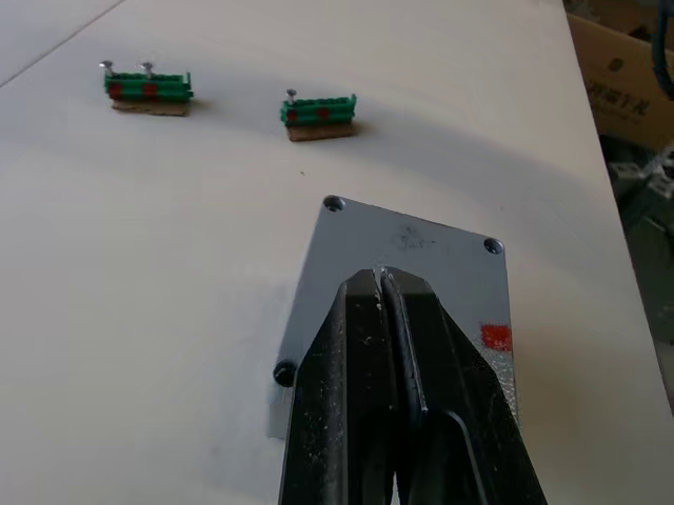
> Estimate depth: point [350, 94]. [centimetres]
28.6 centimetres from the camera.
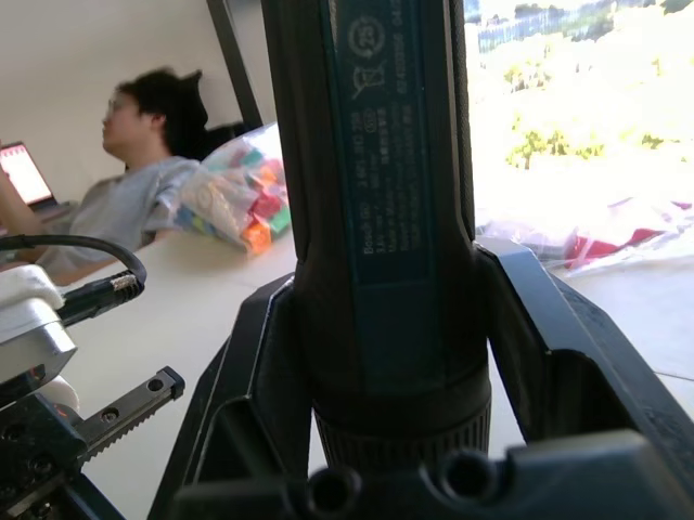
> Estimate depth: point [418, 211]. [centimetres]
6.8 centimetres from the camera.
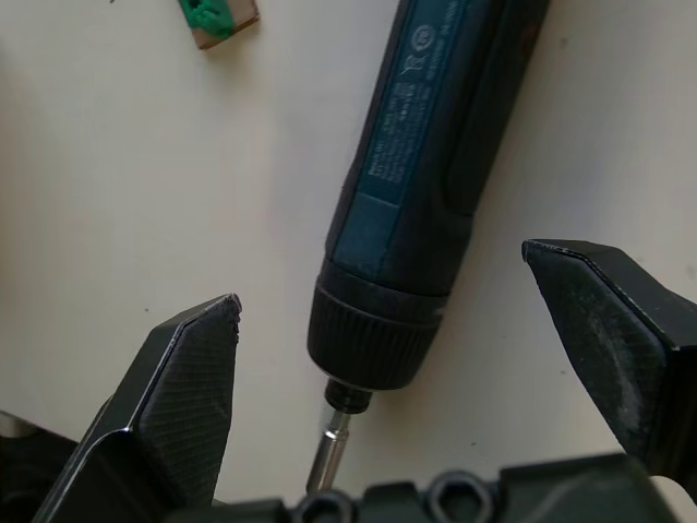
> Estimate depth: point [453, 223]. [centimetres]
11.2 centimetres from the camera.
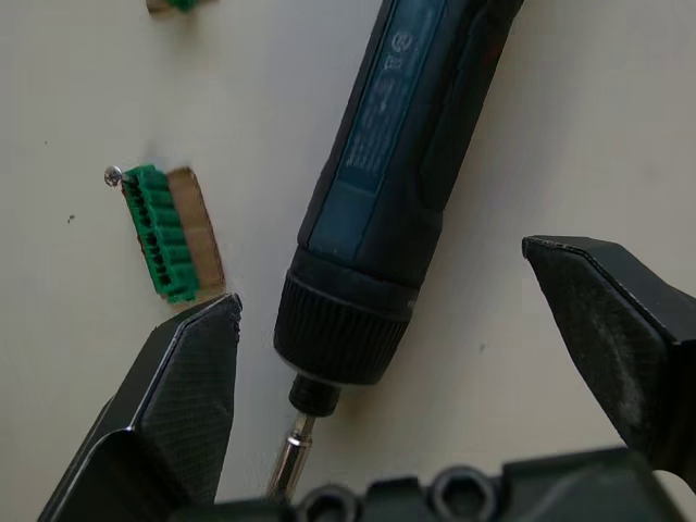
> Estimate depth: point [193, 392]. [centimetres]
7.4 centimetres from the camera.
